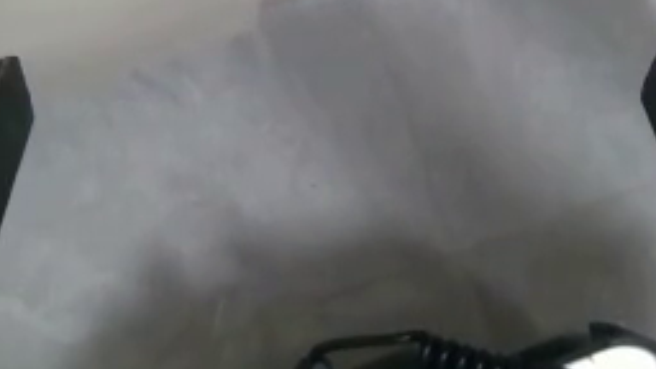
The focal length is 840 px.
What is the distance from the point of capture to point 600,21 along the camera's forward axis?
817 mm

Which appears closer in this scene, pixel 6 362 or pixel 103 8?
pixel 103 8

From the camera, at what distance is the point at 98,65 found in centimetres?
59.3

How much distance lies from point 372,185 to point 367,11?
0.16m

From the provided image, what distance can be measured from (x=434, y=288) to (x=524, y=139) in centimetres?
16.4

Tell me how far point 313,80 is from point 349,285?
0.613ft

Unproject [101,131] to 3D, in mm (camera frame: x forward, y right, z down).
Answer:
(720, -199, -46)

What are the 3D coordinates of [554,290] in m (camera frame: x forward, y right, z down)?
(0.794, 0.207, 0.097)

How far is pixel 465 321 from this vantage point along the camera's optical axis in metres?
0.78

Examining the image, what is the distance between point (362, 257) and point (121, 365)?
229 millimetres

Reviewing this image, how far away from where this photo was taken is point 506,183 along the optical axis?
0.79 meters

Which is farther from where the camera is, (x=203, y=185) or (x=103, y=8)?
(x=203, y=185)

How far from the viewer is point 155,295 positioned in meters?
0.72

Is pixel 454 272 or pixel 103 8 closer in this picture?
pixel 103 8

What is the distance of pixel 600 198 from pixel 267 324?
335mm

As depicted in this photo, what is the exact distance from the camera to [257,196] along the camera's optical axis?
746mm

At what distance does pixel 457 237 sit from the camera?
0.78 m

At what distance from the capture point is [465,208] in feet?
2.56

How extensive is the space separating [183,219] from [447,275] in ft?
0.80

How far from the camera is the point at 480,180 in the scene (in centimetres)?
78.6

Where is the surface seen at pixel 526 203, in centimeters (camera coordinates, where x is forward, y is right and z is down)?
(79.3, 18.3, 1.7)
